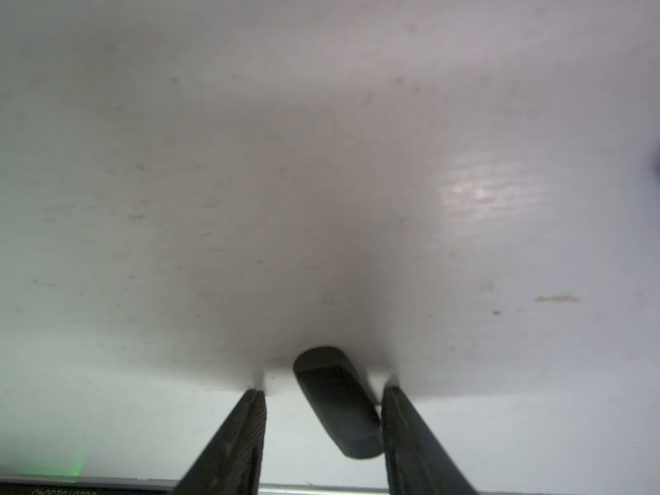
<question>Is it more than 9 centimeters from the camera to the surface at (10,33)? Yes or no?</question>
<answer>no</answer>
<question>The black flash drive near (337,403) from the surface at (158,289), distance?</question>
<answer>approx. 6.3 centimeters</answer>
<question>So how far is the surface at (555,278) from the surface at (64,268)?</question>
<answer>approx. 12.7 centimeters</answer>
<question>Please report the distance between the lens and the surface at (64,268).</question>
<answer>approx. 7.5 centimeters</answer>
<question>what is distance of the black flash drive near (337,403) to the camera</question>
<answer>approx. 9.0 centimeters</answer>
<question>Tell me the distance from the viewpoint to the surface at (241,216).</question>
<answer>approx. 6.3 centimeters</answer>
